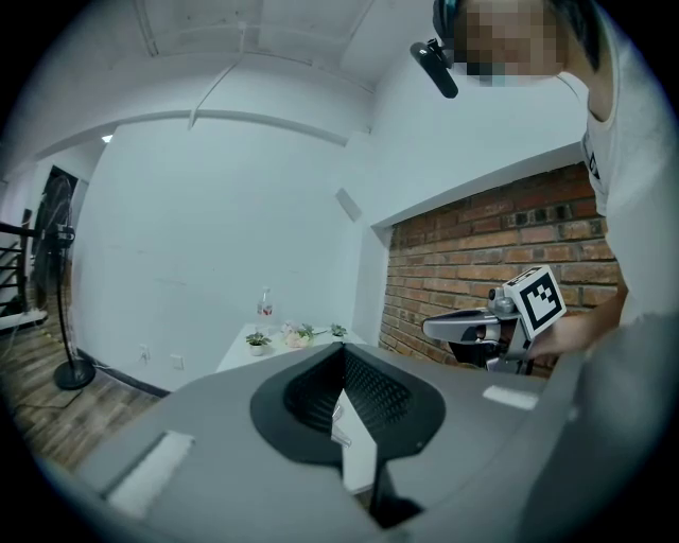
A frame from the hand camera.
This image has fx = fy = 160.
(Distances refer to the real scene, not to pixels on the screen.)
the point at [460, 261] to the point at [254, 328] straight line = 980 mm
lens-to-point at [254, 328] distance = 709 mm
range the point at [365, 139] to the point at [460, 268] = 1117 mm
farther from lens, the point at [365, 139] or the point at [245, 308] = The point at [365, 139]
